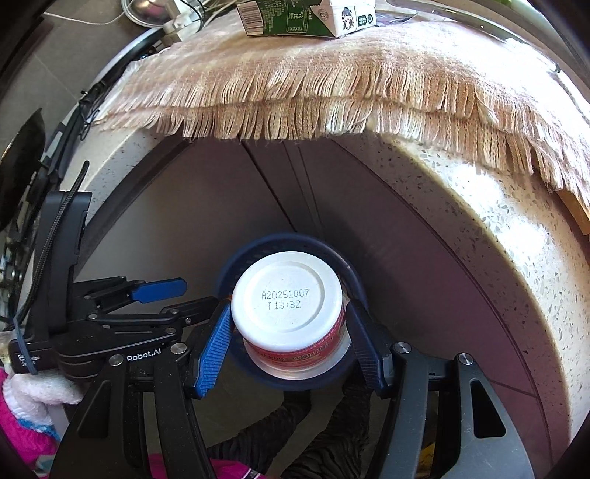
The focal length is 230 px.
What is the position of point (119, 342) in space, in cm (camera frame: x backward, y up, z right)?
(-8.7, -5.2, -9.2)

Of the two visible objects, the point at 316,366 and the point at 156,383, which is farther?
the point at 316,366

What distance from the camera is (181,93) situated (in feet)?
0.467

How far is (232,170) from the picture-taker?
11.31 inches

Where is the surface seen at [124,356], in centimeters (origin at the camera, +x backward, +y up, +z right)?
(-6.2, -4.3, -6.4)

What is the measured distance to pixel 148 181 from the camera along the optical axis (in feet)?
0.705

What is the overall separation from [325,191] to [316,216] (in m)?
0.177

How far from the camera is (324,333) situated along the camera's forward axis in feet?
0.303

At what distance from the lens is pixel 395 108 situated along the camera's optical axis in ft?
0.279

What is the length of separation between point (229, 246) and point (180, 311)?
28.5cm

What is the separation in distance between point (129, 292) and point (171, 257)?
0.177 m

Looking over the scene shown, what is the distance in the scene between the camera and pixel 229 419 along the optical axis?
2.390 feet

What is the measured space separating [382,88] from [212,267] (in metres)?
0.424

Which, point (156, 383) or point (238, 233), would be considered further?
point (238, 233)

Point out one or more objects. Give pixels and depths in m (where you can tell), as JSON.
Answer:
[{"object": "red-and-white cup", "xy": [291, 313], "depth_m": 0.101}, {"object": "green-and-white carton", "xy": [305, 16]}, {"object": "fringed beige cloth", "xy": [332, 85], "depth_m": 0.096}]

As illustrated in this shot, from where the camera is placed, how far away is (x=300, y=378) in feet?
0.379

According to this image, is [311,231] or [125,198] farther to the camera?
[311,231]

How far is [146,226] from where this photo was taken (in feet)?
0.840
